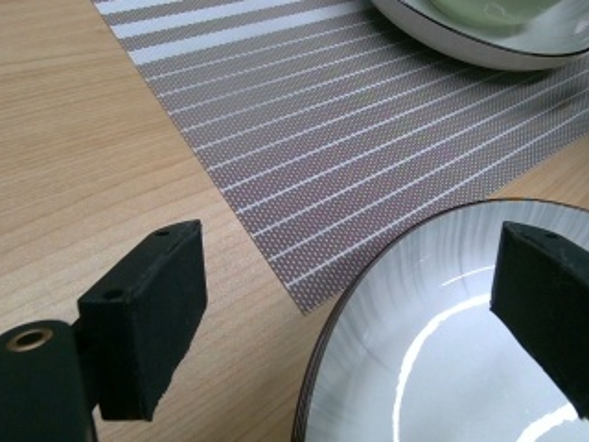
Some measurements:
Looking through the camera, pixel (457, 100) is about 23 centimeters away.
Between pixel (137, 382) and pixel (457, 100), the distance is 23 centimeters.
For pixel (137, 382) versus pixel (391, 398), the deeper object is pixel (391, 398).
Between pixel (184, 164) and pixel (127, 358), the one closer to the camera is pixel (127, 358).
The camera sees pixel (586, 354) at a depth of 7 centimeters.
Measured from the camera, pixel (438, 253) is 14 centimeters away.
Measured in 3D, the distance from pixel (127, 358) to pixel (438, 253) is 11 centimeters.
